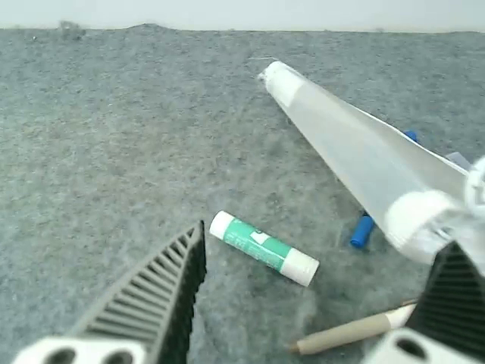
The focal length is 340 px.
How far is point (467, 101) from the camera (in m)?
0.33
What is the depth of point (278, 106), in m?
0.32
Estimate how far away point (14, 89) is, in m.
0.34
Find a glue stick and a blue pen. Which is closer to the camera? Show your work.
Glue stick: pixel (267, 249), depth ~ 22.1 cm
Blue pen: pixel (366, 224), depth ~ 24.7 cm
Comparison: 22.1 < 24.7
Closer to the camera: glue stick
